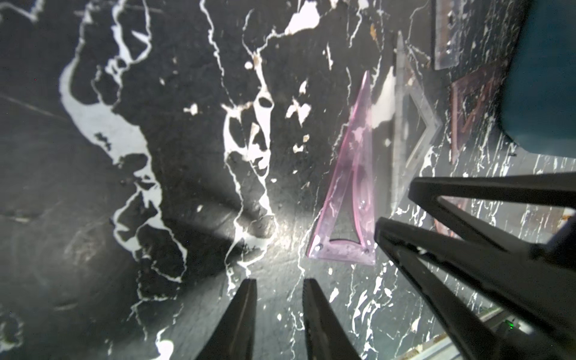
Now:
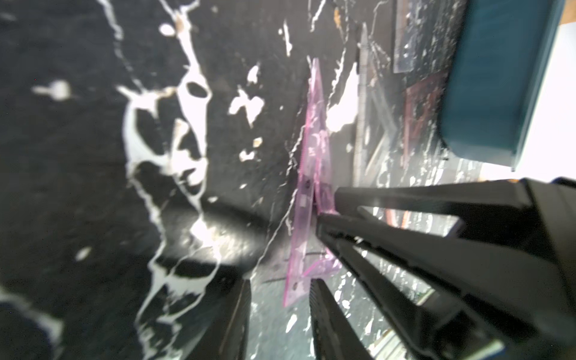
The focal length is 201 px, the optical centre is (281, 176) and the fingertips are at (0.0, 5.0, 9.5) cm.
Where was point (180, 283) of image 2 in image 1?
[251, 239]
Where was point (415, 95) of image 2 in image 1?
[463, 88]
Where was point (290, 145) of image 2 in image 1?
[332, 140]
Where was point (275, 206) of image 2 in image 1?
[320, 189]
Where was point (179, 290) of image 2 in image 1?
[250, 244]
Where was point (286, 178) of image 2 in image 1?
[329, 167]
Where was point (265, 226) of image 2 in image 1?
[312, 206]
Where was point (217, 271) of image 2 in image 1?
[275, 235]
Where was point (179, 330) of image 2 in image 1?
[249, 274]
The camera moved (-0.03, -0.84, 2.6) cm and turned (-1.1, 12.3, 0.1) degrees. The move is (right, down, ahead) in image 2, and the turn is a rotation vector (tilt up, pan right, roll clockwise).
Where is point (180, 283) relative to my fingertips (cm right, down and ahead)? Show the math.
Same point in image 1: (251, 239)
Lens distortion: small
With the camera's turn undone = (251, 239) rotated by (1.1, -12.3, -0.1) degrees = (205, 238)
Parallax in y = 238 - 283 = -45 px
Pixels from centre = 238 - 176 = 62 px
Depth = (focal length * move down - pixels from centre * move ahead) / parallax = (201 * (-0.84) - 62 * 2.6) / (-45) = (-168.84 - 161.2) / (-45) = -330.04 / (-45) = 7.3 cm
Right of the camera ≈ -3.7 cm
Down from the camera ≈ 3.7 cm
From the fingertips = (right, down, depth) - fingertips = (-3.7, 3.7, 7.3) - (0.0, 5.0, 9.5) = (-3.7, -1.3, -2.2) cm
If I closed now, would that point be between the fingertips? no
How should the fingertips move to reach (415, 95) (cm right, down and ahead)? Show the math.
Same point in image 1: (463, 88)
Lens distortion: small
With the camera's turn undone = (463, 88) rotated by (1.1, -12.3, -0.1) degrees = (397, 96)
Parallax in x = 397 - 415 = -18 px
Pixels from centre = 397 - 281 = 116 px
Depth = (focal length * move right - pixels from centre * move ahead) / parallax = (201 * (-0.03) - 116 * 2.6) / (-18) = (-6.03 - 301.6) / (-18) = -307.63 / (-18) = 17.1 cm
Right of the camera ≈ 11.4 cm
Down from the camera ≈ -6.4 cm
From the fingertips = (right, down, depth) - fingertips = (11.4, -6.4, 17.1) - (0.0, 5.0, 9.5) = (11.4, -11.4, 7.6) cm
If I closed now, would that point be between the fingertips? no
